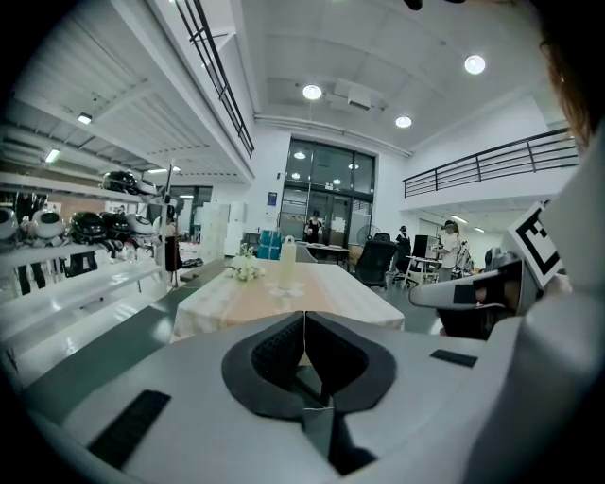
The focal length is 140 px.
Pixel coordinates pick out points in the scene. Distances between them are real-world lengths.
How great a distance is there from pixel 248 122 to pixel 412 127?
18.793 feet

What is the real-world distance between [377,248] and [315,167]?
4.48 meters

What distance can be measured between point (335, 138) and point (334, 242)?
4001 millimetres

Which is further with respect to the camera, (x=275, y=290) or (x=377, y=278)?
(x=377, y=278)

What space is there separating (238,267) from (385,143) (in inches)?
258.26

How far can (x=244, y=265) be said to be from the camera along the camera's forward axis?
59.5 centimetres

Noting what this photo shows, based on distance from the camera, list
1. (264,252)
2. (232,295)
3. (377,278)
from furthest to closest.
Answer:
(264,252) > (377,278) > (232,295)

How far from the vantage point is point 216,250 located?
159.62 inches

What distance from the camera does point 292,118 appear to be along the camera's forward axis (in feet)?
13.30

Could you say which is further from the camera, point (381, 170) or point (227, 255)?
point (381, 170)

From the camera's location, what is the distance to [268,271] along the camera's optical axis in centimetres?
75.6

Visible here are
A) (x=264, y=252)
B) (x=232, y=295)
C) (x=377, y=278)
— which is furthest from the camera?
(x=264, y=252)

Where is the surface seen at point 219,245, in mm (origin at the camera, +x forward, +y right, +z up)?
(4059, -2592, -129)

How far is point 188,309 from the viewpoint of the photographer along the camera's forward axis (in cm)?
30.6

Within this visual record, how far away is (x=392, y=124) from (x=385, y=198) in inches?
111.90

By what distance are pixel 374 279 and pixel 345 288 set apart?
52.23 inches

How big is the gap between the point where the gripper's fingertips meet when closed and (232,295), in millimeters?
436

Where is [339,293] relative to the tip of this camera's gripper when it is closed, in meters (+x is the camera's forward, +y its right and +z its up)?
(0.455, 0.143, -0.165)

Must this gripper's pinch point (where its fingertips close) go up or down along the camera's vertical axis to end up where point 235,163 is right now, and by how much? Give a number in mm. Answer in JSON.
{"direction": "up", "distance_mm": 1894}

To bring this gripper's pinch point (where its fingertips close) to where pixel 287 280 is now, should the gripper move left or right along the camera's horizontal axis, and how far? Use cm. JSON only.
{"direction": "left", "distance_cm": 7.0}

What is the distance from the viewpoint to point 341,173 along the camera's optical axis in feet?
16.98

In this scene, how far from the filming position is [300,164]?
4932 millimetres

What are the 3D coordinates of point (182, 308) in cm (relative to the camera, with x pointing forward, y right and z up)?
(30.3, -33.2, -18.6)

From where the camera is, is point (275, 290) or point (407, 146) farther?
point (407, 146)

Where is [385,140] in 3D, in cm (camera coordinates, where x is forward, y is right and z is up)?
(454.2, 324.8, 402.1)

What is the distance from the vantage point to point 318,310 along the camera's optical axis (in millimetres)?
420

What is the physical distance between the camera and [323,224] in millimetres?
5220
